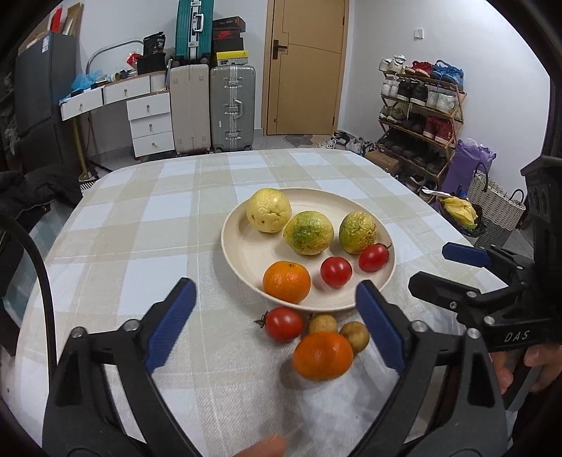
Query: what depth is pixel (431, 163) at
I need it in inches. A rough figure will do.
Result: 47 inches
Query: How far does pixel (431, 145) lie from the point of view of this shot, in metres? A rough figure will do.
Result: 1.30 metres
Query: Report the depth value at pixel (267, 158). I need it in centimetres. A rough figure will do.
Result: 48 centimetres
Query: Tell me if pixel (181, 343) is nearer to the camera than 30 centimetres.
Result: Yes
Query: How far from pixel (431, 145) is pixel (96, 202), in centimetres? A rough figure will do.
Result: 195 centimetres
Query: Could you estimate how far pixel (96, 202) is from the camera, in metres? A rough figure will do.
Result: 0.30 metres
